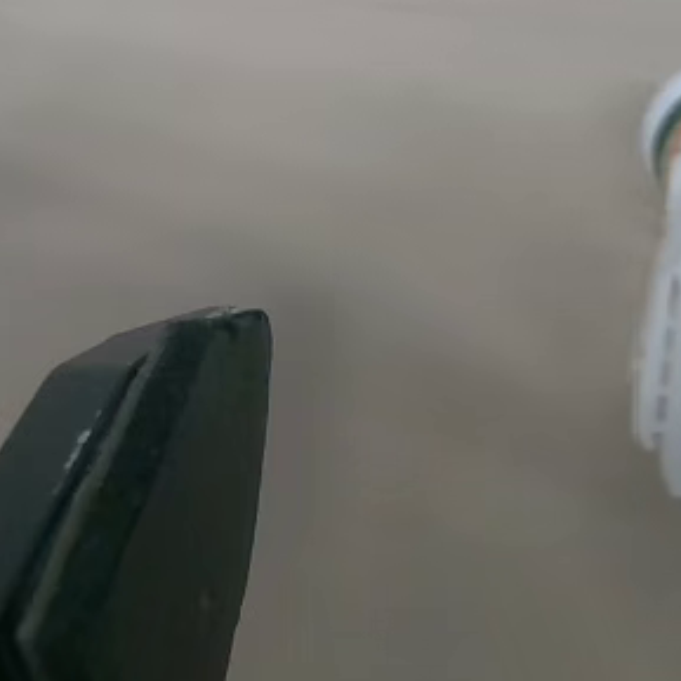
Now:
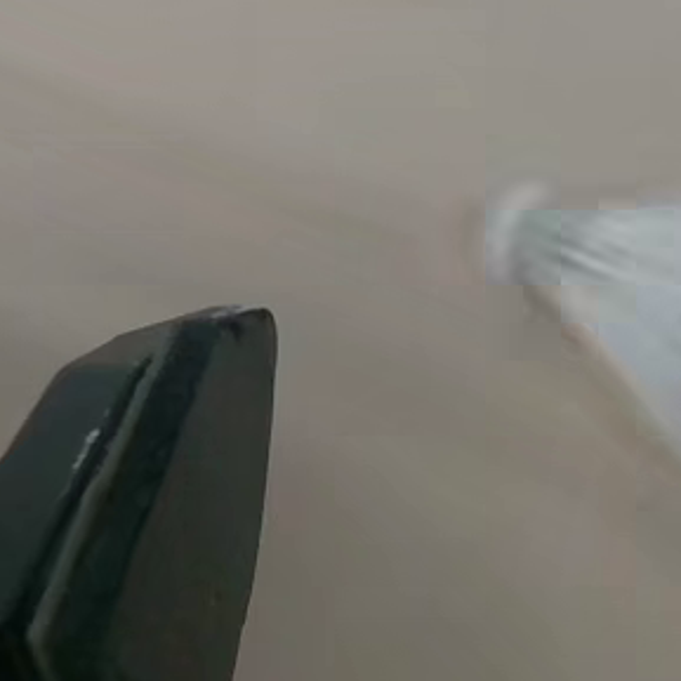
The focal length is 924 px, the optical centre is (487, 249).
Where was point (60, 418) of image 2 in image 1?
on the gripper
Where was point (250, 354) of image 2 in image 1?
on the gripper
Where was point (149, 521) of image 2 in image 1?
on the gripper
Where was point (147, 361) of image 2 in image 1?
on the gripper
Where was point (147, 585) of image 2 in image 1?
on the gripper
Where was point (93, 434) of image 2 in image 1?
on the gripper
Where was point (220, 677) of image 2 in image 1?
on the gripper
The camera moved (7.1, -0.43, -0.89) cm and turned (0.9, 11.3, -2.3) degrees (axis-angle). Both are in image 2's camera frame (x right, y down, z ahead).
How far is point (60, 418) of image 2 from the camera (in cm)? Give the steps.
In image 1: it moves with the camera, so can't triangulate
Estimated depth: about 6.8 cm
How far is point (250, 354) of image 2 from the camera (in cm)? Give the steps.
In image 1: it moves with the camera, so can't triangulate
Estimated depth: about 9.1 cm
